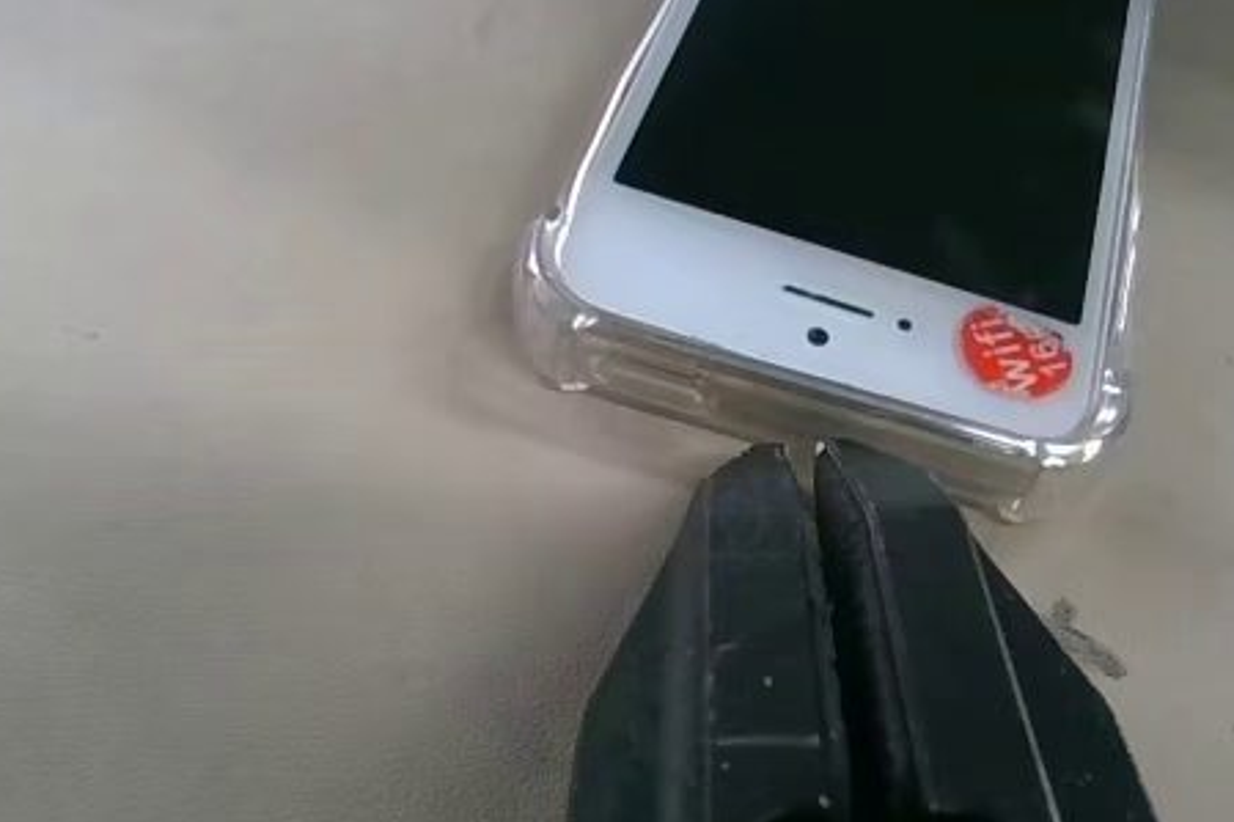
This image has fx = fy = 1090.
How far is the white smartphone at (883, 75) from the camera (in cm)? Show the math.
Real span ≈ 5.6 cm
Edges: (649, 33), (1135, 122)
Apparent span = √((1135 − 649)² + (122 − 33)²) = 494 px
Depth = focal length × real span / apparent span = 1090 × 5.6 / 494 = 12.4 cm
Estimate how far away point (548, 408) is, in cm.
10.8
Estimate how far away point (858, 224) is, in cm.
11.2
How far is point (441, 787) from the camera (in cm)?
8.7
